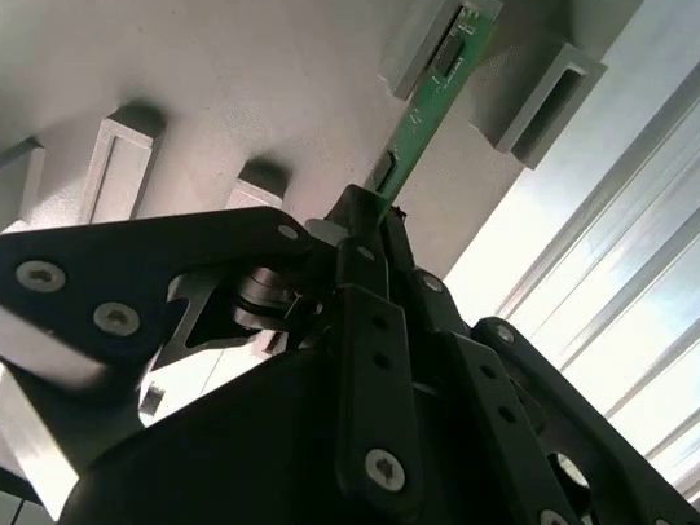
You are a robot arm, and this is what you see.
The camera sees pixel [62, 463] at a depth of 0.064 meters.
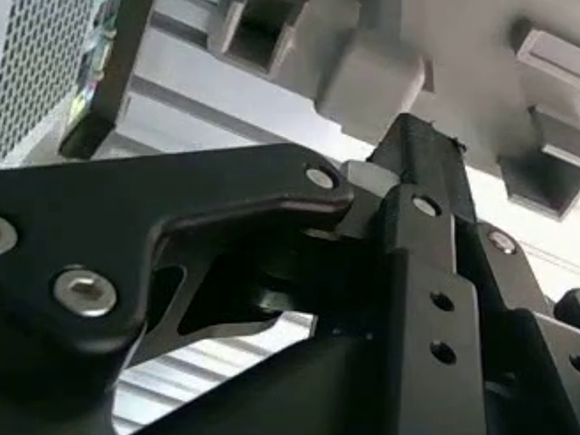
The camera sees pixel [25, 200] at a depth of 0.086 meters.
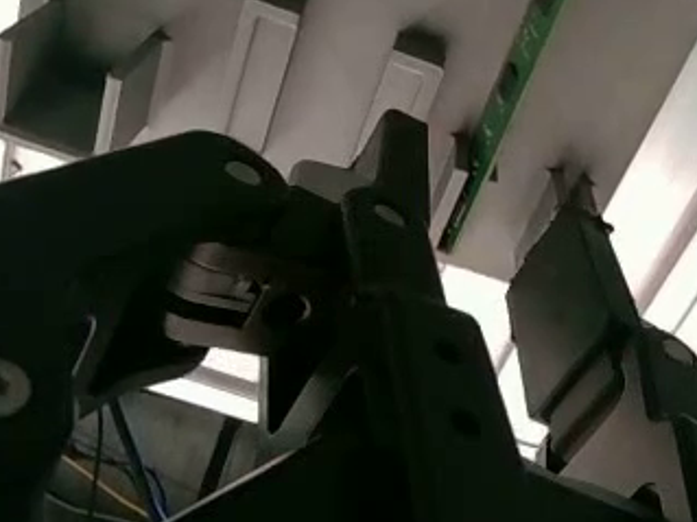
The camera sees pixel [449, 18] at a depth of 0.270 meters.
